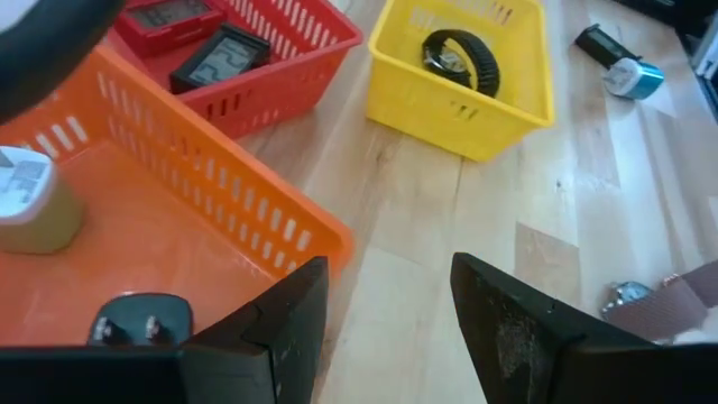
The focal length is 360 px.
Tell me: point (x=67, y=357) or point (x=330, y=312), which is nearer the camera?
=> point (x=67, y=357)
Distance between point (x=330, y=312) and point (x=67, y=357) please
Use centimetres. Just the number.
=> 14.8
Depth reading at point (x=610, y=369) in centimetres? Just the number.
=> 4.9
Tell me: point (x=605, y=181) or point (x=531, y=360), which is nearer the camera?
=> point (x=531, y=360)
distance camera point (x=379, y=38)
Use centimetres. Just the number.
=> 21.1
Estimate the distance from the camera to point (x=567, y=76). Use centimetres. Just the number.
=> 35.3
